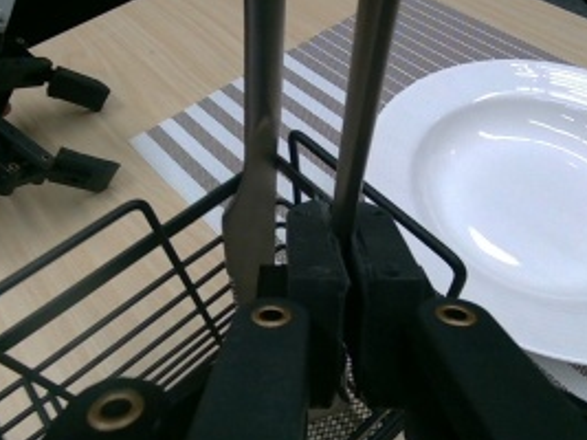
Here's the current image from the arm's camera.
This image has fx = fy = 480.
far object the surface at (522, 295) vs the surface at (223, 196) = The surface at (522, 295)
the surface at (517, 51) camera range = 38 centimetres
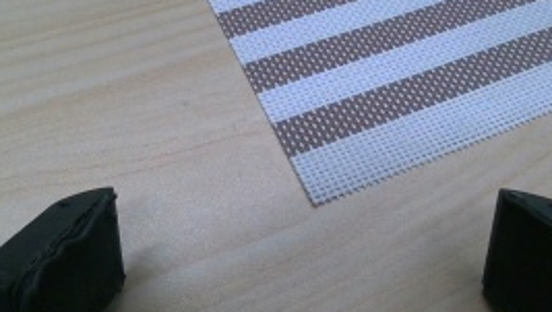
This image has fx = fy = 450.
the surface at (211, 131) camera range = 12 centimetres
